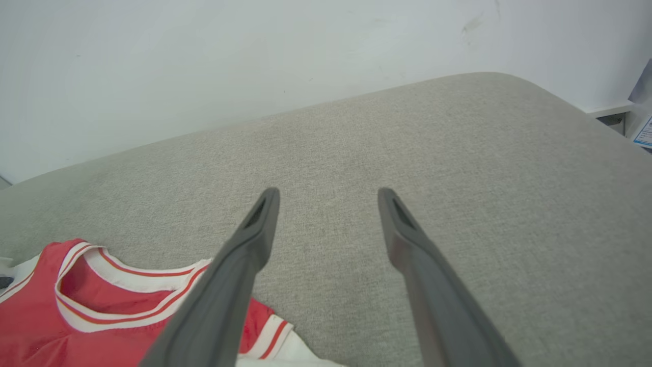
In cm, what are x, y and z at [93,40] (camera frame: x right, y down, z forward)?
(-49.6, -30.0, 50.7)

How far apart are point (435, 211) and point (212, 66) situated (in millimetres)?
567

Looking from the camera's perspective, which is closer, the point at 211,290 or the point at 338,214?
the point at 211,290

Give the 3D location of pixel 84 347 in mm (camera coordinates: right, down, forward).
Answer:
(-175, 123, 168)

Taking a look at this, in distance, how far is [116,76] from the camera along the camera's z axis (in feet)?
1.833

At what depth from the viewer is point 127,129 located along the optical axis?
64.8 centimetres

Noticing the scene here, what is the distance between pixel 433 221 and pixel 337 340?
11.8cm

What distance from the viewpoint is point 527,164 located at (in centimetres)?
23.2

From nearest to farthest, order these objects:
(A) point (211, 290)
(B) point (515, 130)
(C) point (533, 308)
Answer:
(A) point (211, 290), (C) point (533, 308), (B) point (515, 130)

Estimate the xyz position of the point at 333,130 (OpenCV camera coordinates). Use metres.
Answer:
(0.013, -0.067, 0.337)

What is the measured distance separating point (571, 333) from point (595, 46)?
0.782 metres

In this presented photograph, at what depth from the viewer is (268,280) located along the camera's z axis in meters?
0.197

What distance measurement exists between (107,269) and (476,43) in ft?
2.462

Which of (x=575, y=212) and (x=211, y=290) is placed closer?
(x=211, y=290)

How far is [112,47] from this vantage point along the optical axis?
1.703 ft

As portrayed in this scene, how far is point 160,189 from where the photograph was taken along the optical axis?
31.4 centimetres

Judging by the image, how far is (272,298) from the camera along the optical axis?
18.7 cm

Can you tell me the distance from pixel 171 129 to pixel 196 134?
11.13 inches

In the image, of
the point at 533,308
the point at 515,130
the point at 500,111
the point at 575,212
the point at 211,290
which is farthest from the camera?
the point at 500,111

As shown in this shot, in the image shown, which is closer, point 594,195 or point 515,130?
point 594,195

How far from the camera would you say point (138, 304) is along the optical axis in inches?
7.83

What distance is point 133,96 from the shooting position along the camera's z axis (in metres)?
0.593

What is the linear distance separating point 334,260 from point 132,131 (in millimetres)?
723
